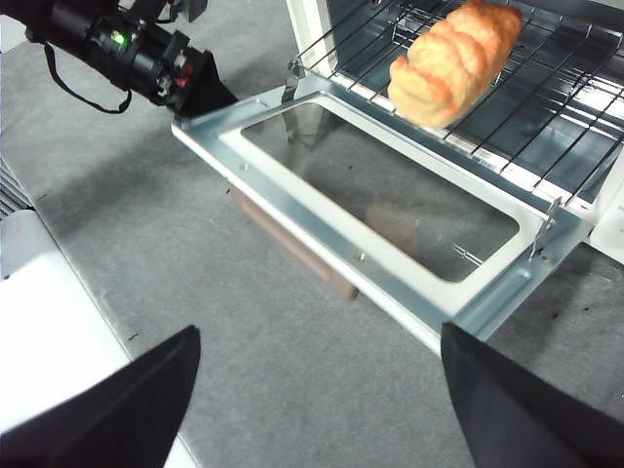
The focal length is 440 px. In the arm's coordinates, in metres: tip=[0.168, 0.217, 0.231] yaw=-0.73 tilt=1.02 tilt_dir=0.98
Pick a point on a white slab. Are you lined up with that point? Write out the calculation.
White slab: at (59, 341)
Going straight down, the gripper lands at: (391, 466)
Error right in the picture ≈ -0.279 m
Error up in the picture ≈ 0.103 m
Picture right, in the arm's axes = (cos(yaw), sin(yaw)) = (cos(-0.73), sin(-0.73)) = (0.745, -0.667)
Picture up, in the arm's axes = (-sin(yaw), cos(yaw)) = (0.667, 0.745)
Move = error right · picture right + error up · picture up = -0.279 · (0.745, -0.667) + 0.103 · (0.667, 0.745) = (-0.139, 0.263) m
Target = tip + move = (0.168, 0.217) + (-0.139, 0.263) = (0.029, 0.480) m
Length of the move = √((-0.139)² + 0.263²) = 0.297 m
Lined up (within 0.02 m)? 0.297 ≥ 0.02, so no
